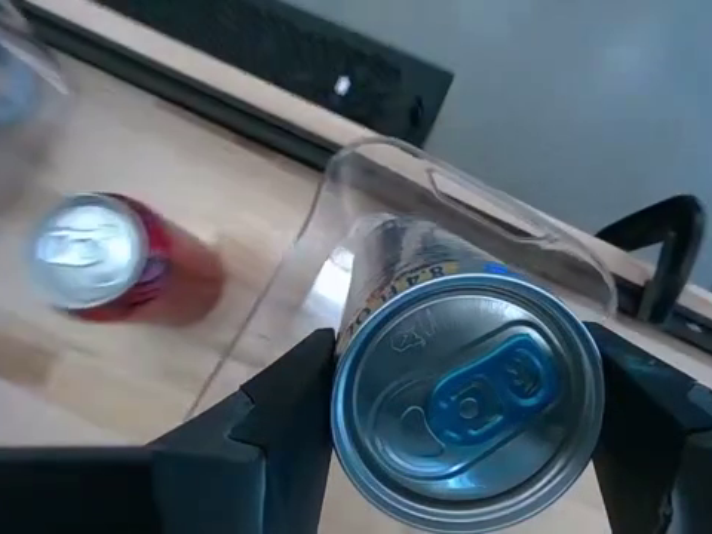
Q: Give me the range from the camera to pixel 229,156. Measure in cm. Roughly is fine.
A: Roughly 36 cm
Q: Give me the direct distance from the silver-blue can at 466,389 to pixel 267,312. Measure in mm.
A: Roughly 274 mm
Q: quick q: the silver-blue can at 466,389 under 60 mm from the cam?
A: Nope
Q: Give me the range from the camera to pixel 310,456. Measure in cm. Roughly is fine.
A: Roughly 8 cm
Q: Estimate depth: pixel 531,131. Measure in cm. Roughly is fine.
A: Roughly 122 cm
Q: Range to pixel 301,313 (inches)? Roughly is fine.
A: Roughly 14 in
